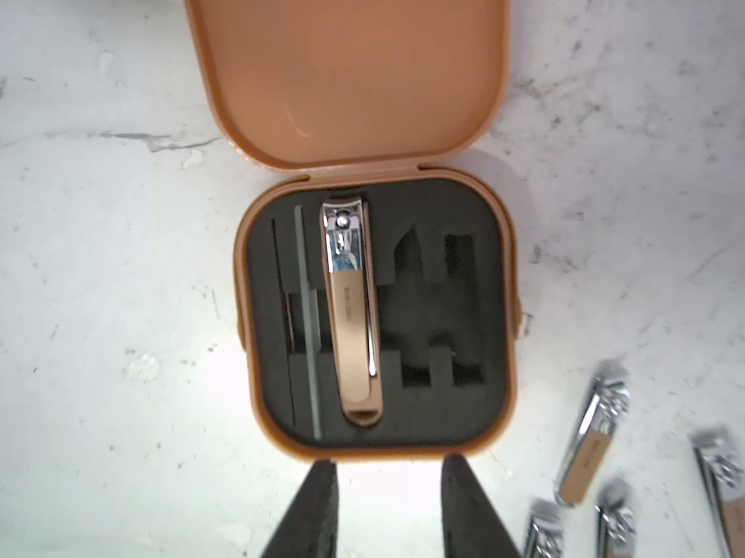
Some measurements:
Width-wise, the small clipper near column 352, row 293 comes in at 0.018 metres.
Measured along its longest side, the small clipper near column 352, row 293 is about 0.088 metres.
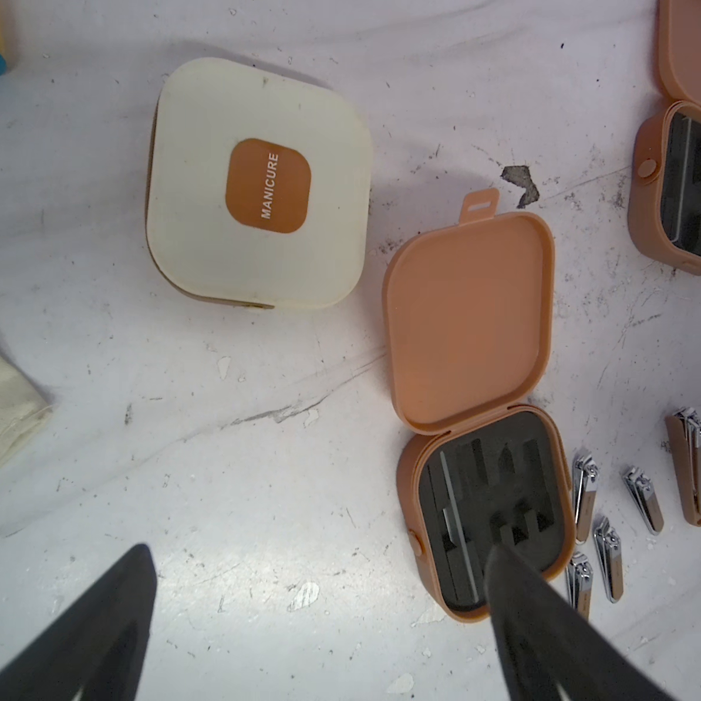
Width-wise, the brown label comes in at 0.040 metres.
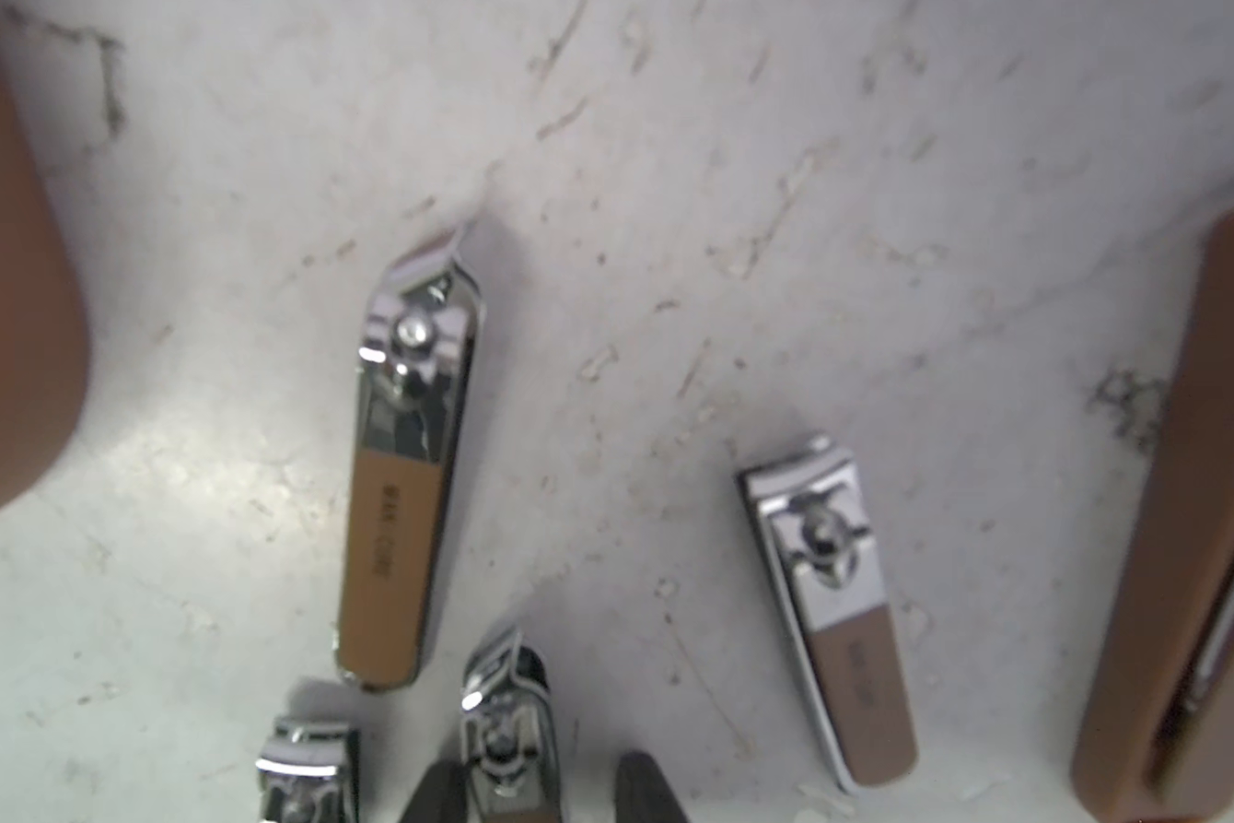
Width-wise, the bronze-and-silver metal nail clipper near column 425, row 307 comes in at 0.011 metres.
